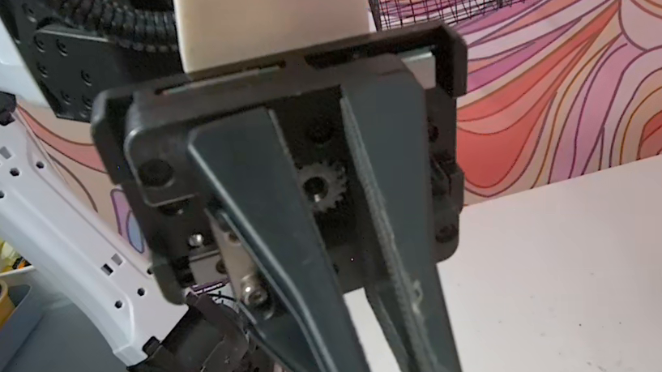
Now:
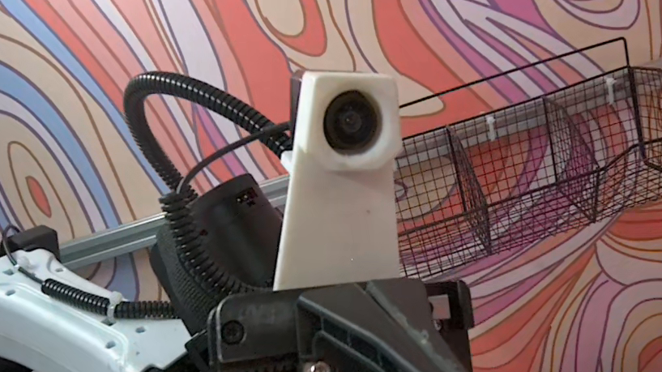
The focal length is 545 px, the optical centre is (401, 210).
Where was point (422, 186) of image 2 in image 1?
out of view
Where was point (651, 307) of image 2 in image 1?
out of view
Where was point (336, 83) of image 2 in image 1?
moved
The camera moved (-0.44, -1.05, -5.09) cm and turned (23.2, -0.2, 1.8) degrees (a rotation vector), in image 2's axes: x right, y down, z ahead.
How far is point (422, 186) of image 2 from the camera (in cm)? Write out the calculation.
Match in image 1: out of view, so can't triangulate
Depth ≈ 69.8 cm
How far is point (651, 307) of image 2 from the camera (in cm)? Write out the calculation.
Match in image 1: out of view, so can't triangulate
Depth ≈ 77.7 cm
